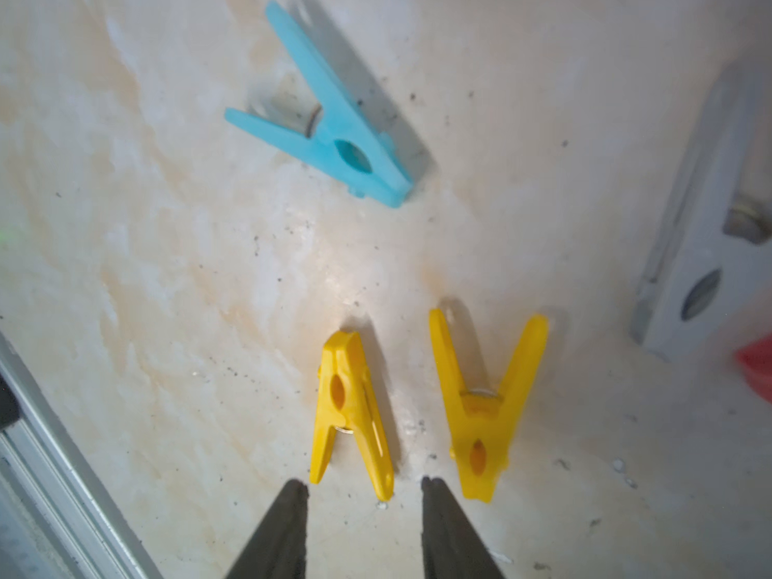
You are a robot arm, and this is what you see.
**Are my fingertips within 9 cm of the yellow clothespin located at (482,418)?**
yes

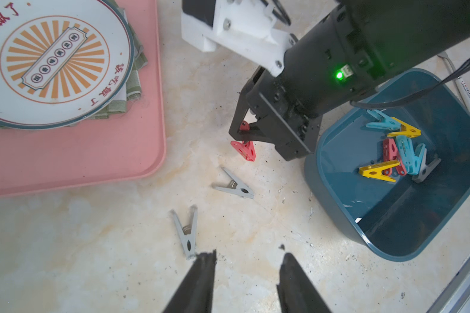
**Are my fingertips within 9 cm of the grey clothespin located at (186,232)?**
no

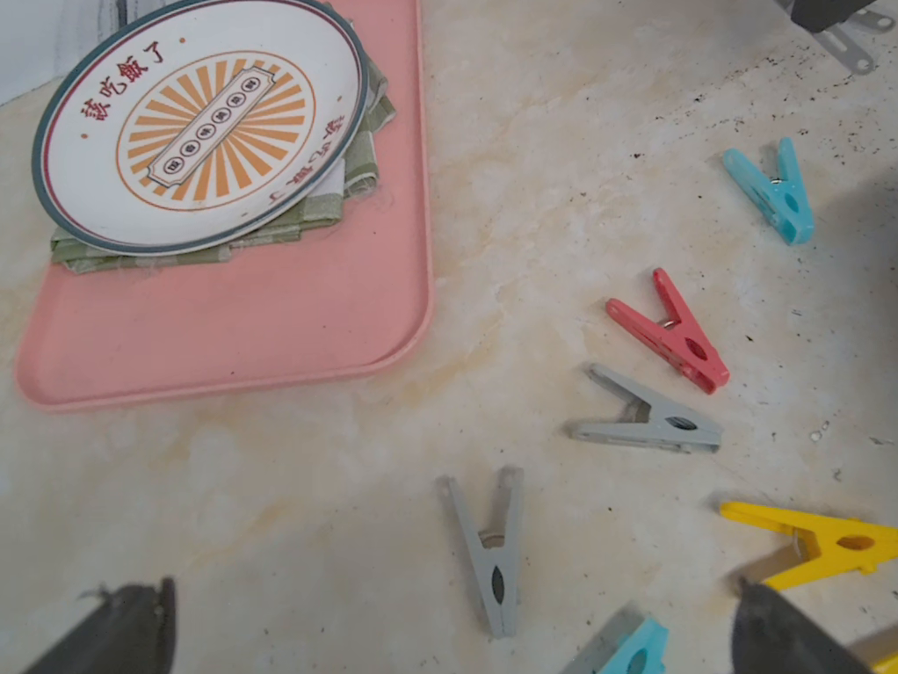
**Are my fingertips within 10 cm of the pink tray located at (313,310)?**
no

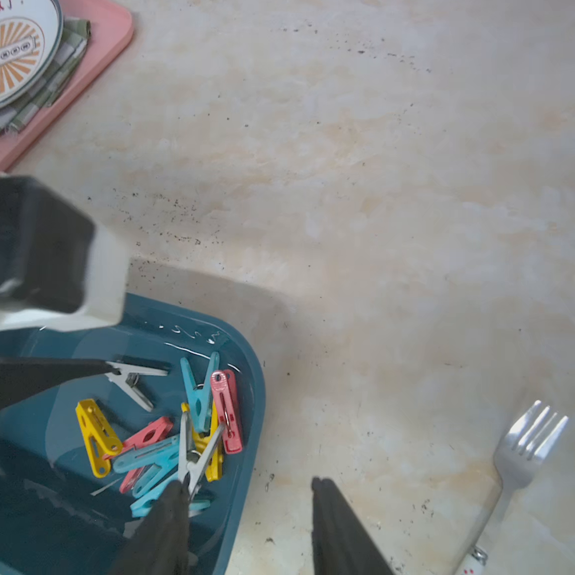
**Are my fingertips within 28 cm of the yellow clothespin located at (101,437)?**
yes

